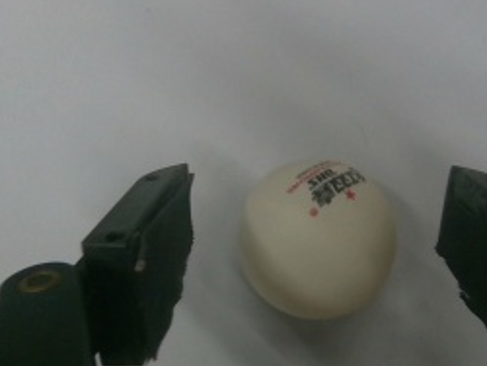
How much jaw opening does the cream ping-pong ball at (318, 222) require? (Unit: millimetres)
35
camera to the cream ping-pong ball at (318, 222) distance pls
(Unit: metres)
0.091
